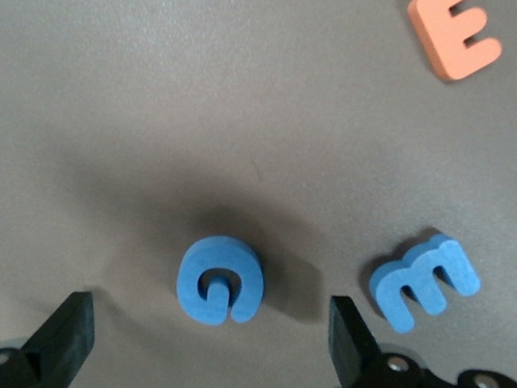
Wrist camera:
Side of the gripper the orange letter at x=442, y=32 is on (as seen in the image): right
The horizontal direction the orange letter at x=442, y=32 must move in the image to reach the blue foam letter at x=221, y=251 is left.
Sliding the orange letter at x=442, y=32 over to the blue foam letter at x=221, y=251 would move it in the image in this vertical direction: down.
